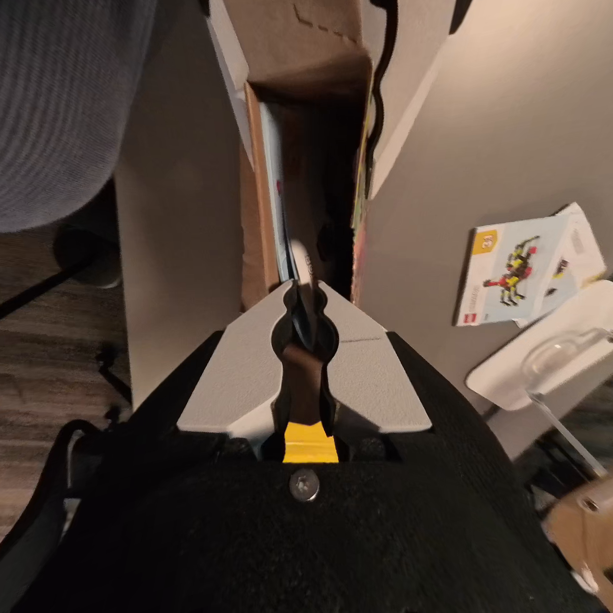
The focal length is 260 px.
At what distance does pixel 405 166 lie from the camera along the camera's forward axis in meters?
0.24

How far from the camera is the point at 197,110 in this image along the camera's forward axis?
208 mm

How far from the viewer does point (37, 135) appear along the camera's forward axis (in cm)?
12.3

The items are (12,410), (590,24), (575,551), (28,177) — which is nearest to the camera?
(28,177)

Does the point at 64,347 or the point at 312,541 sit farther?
the point at 64,347

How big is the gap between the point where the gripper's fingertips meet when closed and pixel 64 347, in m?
1.44

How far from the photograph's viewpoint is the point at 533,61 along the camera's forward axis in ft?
0.69

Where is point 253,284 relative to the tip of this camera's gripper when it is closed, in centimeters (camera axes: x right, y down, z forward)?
(-3.8, -0.2, 3.0)

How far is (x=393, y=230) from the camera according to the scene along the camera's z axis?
27.5cm

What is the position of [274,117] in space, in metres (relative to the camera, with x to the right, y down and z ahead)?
(-0.014, -0.081, 0.111)

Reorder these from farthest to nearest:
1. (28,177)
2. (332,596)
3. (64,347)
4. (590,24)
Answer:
1. (64,347)
2. (590,24)
3. (28,177)
4. (332,596)

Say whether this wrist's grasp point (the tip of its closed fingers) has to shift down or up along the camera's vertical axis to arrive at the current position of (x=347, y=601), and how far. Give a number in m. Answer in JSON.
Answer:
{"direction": "down", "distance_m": 0.056}

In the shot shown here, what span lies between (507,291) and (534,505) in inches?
132.08

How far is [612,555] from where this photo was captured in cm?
28.3

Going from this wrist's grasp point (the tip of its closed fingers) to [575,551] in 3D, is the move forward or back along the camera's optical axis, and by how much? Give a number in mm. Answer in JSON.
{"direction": "forward", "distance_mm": 149}

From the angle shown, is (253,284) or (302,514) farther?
(253,284)

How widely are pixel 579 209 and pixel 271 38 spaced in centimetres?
36.2

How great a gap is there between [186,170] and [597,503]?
0.55 metres

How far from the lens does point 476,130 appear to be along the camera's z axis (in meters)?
0.23

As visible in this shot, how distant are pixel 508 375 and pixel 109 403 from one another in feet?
5.37

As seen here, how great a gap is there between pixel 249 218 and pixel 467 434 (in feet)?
0.50

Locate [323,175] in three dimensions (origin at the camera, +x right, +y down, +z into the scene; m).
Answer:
(0.010, -0.075, 0.147)

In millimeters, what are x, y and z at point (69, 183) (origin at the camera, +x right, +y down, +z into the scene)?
(-146, -76, 159)

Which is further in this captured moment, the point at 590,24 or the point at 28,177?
the point at 590,24

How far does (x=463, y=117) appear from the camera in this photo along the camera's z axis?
0.23m

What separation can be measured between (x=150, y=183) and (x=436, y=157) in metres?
0.26

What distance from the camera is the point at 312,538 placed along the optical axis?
0.04 meters
